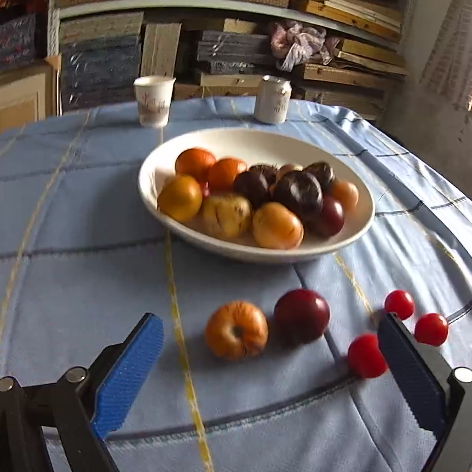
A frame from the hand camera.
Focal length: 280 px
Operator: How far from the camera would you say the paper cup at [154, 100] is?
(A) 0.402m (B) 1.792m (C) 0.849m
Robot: A
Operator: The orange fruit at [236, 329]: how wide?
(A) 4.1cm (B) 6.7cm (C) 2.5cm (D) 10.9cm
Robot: A
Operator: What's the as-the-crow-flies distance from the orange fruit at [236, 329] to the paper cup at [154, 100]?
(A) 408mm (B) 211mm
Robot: A
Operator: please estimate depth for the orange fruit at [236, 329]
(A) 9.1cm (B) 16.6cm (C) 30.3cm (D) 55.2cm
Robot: B
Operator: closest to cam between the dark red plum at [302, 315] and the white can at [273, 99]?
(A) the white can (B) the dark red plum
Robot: B
